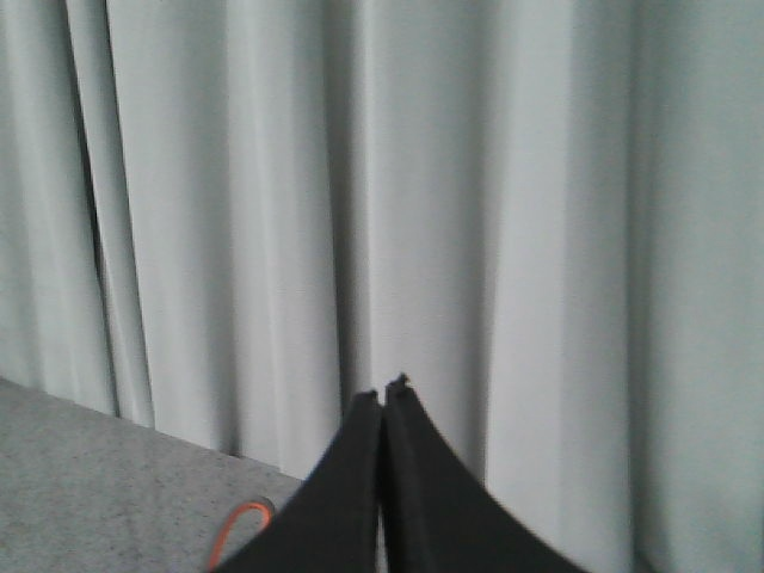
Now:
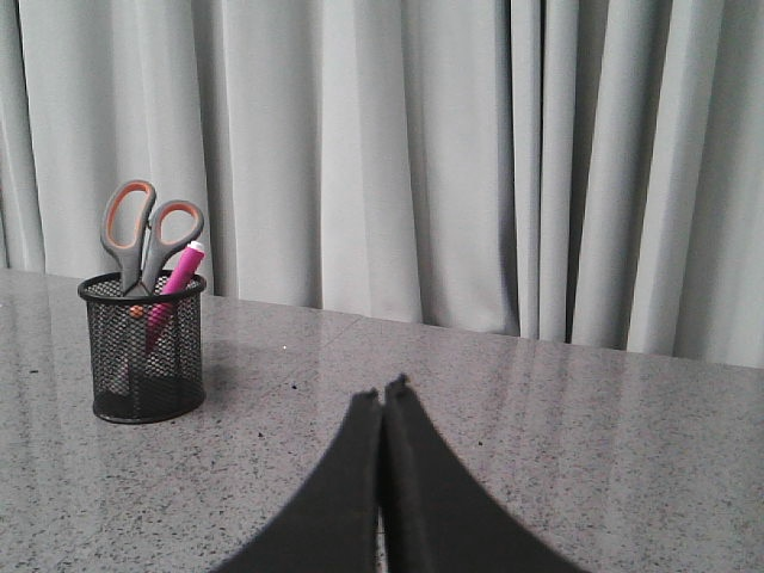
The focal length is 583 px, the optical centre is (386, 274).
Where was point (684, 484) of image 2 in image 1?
out of view
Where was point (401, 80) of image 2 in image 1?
[624, 256]
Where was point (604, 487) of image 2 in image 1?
out of view
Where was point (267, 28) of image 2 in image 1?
[426, 179]
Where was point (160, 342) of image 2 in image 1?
out of view
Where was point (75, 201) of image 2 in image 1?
[187, 361]
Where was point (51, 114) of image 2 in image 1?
[159, 263]
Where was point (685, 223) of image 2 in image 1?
out of view
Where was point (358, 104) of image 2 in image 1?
[558, 293]
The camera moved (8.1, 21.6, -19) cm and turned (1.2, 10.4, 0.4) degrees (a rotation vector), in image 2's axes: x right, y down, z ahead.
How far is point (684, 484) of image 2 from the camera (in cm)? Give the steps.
Same point in image 1: out of view, so can't triangulate
Depth ≈ 38.0 cm
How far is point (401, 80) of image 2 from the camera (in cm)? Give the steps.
Same point in image 1: (624, 256)
Lens distortion: small
With the camera's turn undone = (624, 256) rotated by (-1.2, -10.4, -0.4) degrees = (508, 268)
Shift in y = 268 - 80 = 188 px
Pixels from centre = 268 - 274 = -6 px
Depth = (focal length * move down - pixels from centre * move ahead) / shift = (583 * 21.6 - (-6) * (-19)) / 188 = (12592.8 - 114) / 188 = 12478.8 / 188 = 66.4 cm
